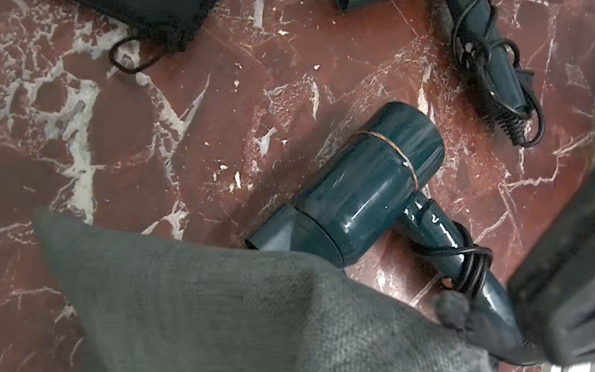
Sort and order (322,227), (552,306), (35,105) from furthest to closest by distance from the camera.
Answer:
(35,105)
(322,227)
(552,306)

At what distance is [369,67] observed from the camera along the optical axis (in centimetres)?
41.6

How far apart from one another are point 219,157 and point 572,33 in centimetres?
43.1

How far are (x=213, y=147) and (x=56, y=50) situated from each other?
131 mm

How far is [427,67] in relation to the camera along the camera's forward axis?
43.7cm

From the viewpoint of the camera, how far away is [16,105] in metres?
0.312

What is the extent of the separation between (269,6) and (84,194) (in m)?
0.218

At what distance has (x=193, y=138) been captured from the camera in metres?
0.345

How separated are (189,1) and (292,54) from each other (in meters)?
0.095

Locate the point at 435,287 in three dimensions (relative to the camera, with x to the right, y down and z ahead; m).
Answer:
(0.118, 0.082, 0.372)

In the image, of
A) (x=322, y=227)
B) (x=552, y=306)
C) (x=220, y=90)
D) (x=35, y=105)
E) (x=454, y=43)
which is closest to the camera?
(x=552, y=306)

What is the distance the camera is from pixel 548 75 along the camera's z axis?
19.10 inches

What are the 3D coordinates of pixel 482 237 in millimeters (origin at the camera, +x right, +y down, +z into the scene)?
(168, 45, 402)

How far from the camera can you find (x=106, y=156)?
1.054ft

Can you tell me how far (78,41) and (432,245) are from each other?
1.004 ft

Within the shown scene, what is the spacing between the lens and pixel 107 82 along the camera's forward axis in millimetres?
337

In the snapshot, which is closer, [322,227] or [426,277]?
[322,227]

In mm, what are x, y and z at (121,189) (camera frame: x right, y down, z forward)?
(-128, 3, 318)

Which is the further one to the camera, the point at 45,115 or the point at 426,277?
the point at 426,277

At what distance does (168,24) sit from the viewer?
335 mm

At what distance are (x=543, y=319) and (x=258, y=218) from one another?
0.913 ft

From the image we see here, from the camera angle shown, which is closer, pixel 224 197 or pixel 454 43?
pixel 224 197

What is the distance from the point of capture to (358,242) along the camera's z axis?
0.999 feet
